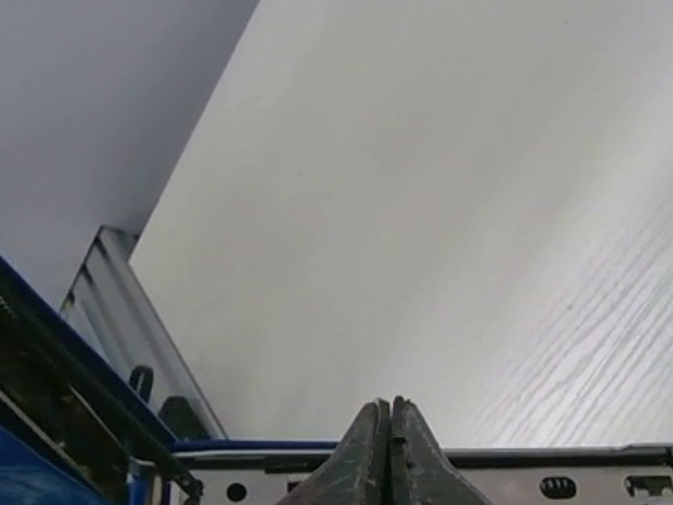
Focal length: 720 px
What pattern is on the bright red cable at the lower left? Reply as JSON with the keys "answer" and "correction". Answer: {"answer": null, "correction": "There is no bright red cable at the lower left; the coloured parts there are blue."}
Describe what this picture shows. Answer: A close view from a robot or gripper camera shows dark grey jaws in front of a large pale surface, with a ridged grey metal piece and some blue and black parts at the left.
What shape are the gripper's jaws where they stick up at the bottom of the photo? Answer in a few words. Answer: Tapered, narrowing toward the tips
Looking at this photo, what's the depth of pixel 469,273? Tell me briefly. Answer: Roughly 349 mm.
